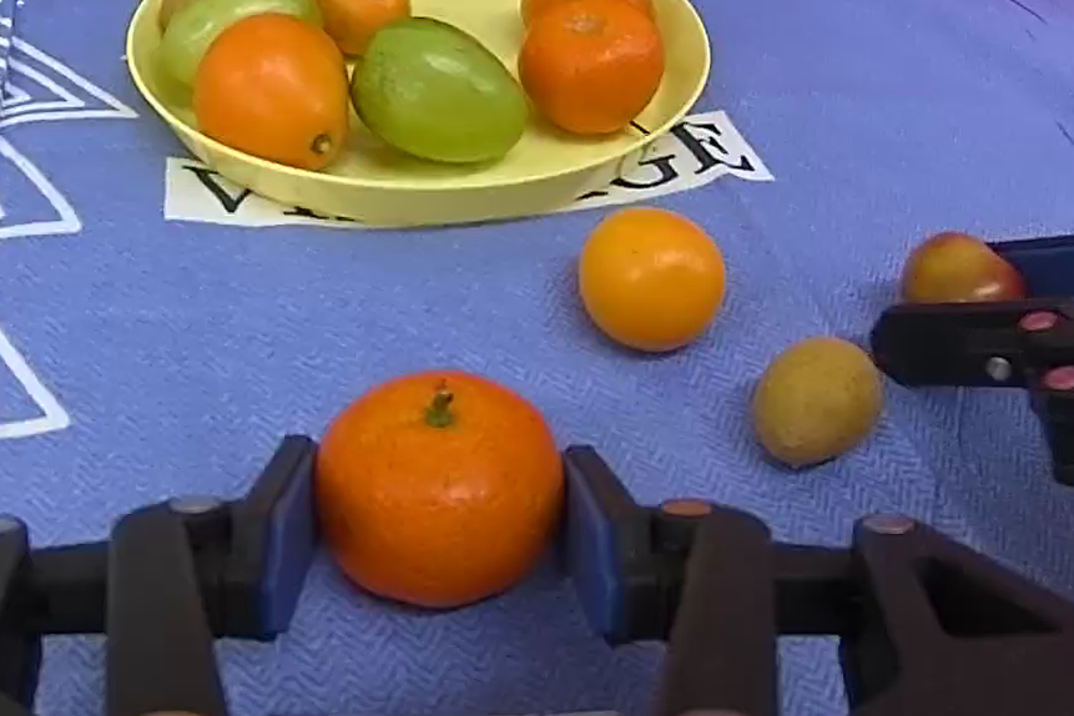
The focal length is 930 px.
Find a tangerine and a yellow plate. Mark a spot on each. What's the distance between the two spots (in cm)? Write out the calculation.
Tangerine: pixel (435, 472), depth ≈ 13.2 cm
Yellow plate: pixel (373, 185), depth ≈ 22.1 cm
Difference across the image ≈ 4.9 cm
Depth difference = 22.1 − 13.2 = 8.9 cm
Total distance = √(difference across the image² + depth difference²) = √(4.9² + 8.9²) = 10.2 cm
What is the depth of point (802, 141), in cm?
27.1
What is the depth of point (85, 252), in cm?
21.3
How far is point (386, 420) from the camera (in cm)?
14.0
